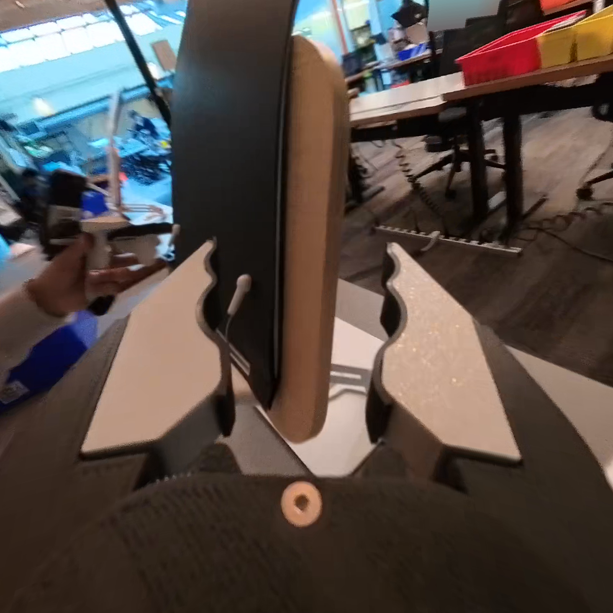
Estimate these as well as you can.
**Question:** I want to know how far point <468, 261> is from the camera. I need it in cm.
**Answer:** Somewhere near 164.6 cm.

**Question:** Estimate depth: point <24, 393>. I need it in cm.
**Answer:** 61.5 cm, roughly.

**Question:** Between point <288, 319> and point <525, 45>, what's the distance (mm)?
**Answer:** Somewhere around 1433 mm.

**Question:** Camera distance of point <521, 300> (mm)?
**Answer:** 1347 mm or so.

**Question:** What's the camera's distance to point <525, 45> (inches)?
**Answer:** The depth is 40.9 in.

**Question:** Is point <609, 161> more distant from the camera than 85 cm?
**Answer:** Yep.

